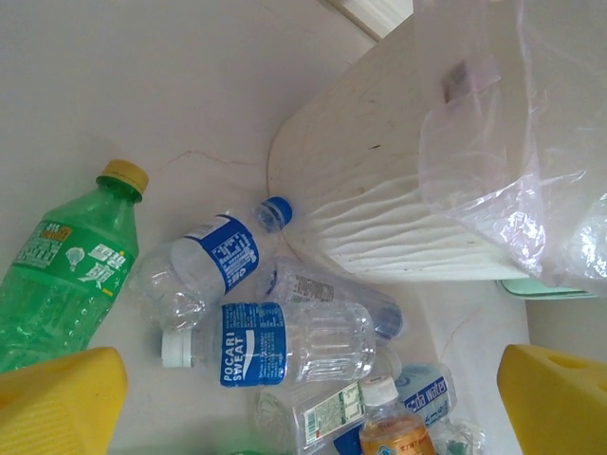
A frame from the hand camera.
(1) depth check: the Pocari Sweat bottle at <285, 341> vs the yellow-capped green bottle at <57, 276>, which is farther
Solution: the Pocari Sweat bottle
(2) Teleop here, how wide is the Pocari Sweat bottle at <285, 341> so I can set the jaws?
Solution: about 0.059 m
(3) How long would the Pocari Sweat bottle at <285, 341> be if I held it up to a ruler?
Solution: about 0.161 m
